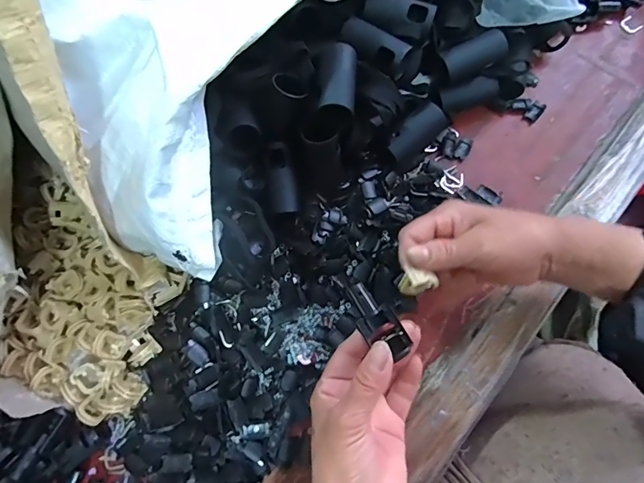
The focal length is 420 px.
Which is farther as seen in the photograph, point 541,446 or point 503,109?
point 503,109

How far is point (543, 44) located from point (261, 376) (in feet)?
1.442

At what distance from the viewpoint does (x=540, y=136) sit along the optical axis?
0.420 metres

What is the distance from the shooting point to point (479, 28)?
0.402 m

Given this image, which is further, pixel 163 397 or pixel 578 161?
pixel 578 161

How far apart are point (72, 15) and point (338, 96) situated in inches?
8.23

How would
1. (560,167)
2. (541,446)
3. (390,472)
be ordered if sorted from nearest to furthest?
(390,472) < (541,446) < (560,167)

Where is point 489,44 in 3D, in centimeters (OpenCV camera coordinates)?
(15.3, -18.1, 38.1)

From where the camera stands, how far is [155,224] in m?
0.296

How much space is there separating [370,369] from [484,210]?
0.137 meters

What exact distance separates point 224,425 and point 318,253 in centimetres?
15.7

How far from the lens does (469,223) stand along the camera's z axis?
293mm

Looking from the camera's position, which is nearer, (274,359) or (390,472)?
(390,472)

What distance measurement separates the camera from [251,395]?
347 mm

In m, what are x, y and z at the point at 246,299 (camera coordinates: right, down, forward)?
(-0.066, 0.050, 0.363)

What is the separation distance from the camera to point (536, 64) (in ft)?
1.480

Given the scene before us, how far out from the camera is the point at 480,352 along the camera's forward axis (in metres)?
0.353

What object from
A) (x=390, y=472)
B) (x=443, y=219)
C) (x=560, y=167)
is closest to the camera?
(x=390, y=472)

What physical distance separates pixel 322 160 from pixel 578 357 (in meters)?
0.328

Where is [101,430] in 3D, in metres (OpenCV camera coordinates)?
(-0.179, 0.153, 0.341)

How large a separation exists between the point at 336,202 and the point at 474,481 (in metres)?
0.249

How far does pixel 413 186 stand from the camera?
0.397 m

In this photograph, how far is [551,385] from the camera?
41.3 cm
